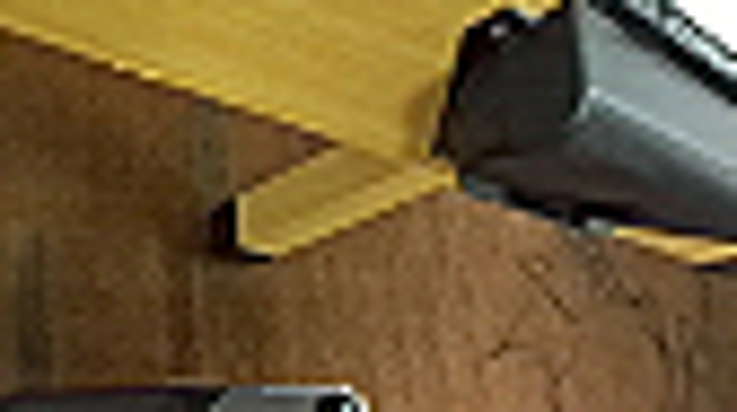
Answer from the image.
the surface at x=293, y=293 farther than the surface at x=285, y=39 by: 964 mm
the surface at x=478, y=258 farther than the surface at x=583, y=4 by: 1369 mm
the surface at x=653, y=188 farther than the surface at x=153, y=30 by: 63 mm
true distance the surface at x=285, y=39 to the surface at x=653, y=188: 176 mm
range the surface at x=583, y=4 to the surface at x=153, y=30: 165 mm
